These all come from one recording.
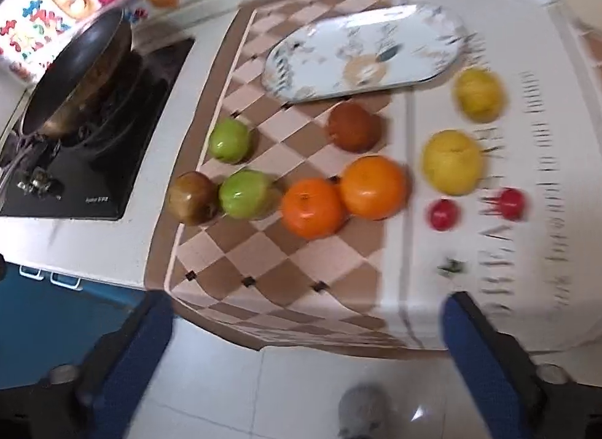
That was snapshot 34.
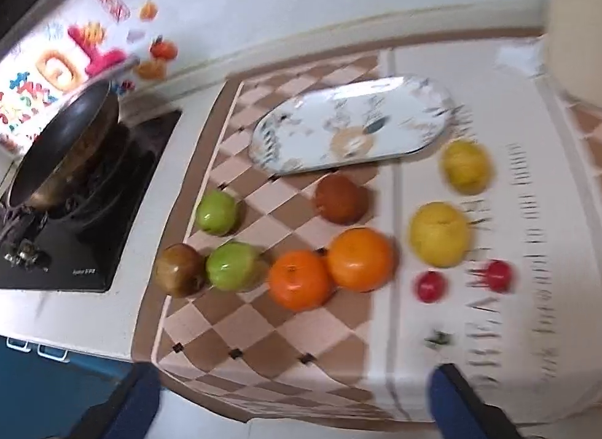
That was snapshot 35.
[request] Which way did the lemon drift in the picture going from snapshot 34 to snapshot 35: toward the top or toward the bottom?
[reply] toward the bottom
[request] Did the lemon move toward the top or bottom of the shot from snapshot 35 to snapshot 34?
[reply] top
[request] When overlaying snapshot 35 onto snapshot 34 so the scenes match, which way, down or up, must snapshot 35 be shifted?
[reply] up
